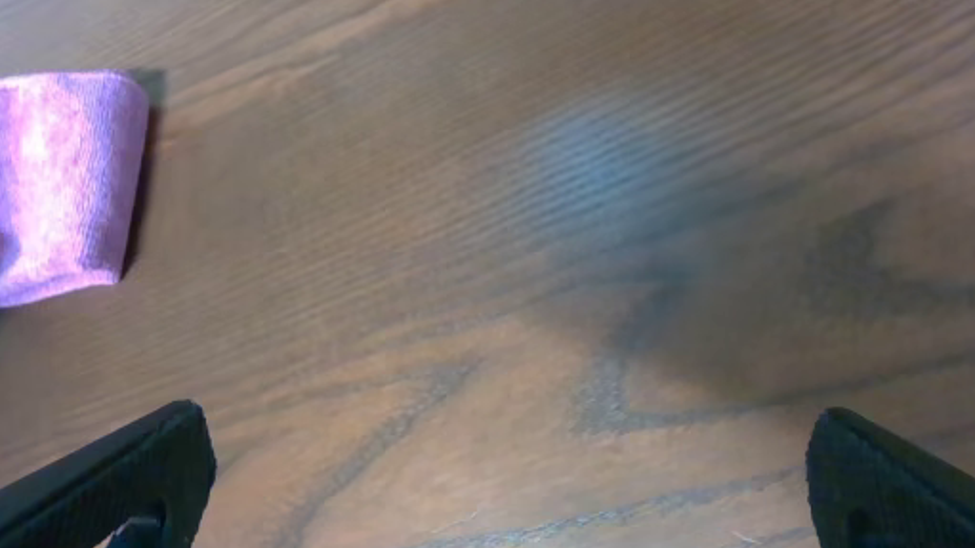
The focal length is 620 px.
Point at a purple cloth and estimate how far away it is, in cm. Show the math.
Position in the image: (21, 144)
Edge pixels: (22, 77), (22, 302)
Apparent size = 302 - 77 = 225 px
True size ~ 12.2 cm
Distance = focal length * true size / apparent size = 620 * 12.2 / 225 = 33.6 cm
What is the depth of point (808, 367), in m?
0.202
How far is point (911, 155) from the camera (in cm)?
21.4
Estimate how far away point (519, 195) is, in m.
0.260
